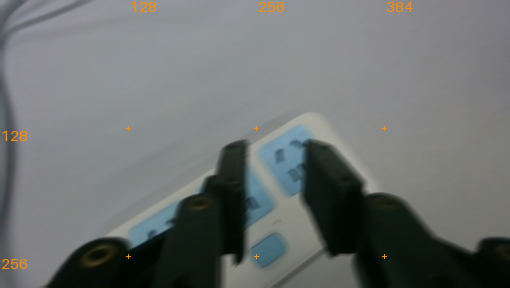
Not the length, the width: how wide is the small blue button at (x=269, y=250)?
1.2 cm wide.

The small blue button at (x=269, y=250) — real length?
It's 1.8 cm long.

